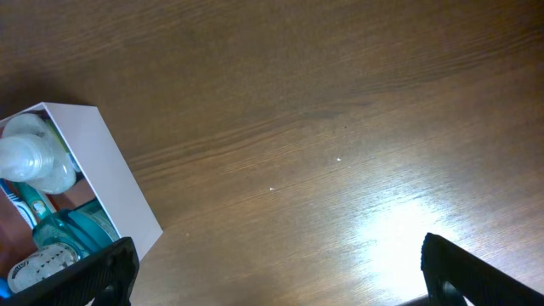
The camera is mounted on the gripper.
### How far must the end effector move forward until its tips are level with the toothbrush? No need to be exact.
~21cm

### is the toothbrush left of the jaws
yep

